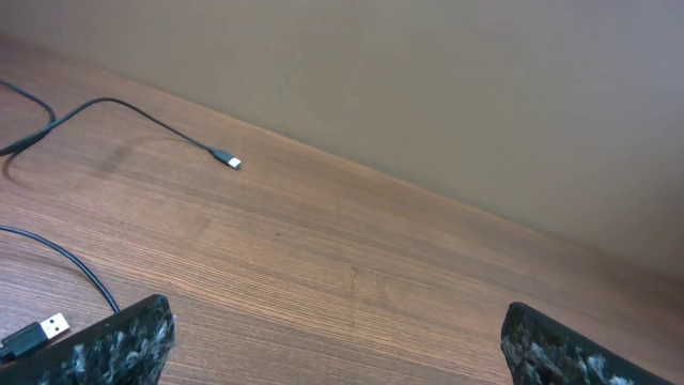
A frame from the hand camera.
Q1. To grab the USB plug @ <29, 340>, do I steer left or right?
A1. left

Q2. Forward distance along the gripper's pointing direction, fingertips to the USB plug @ <29, 340> in cm? A rough figure will do. Number only.
A2. 8

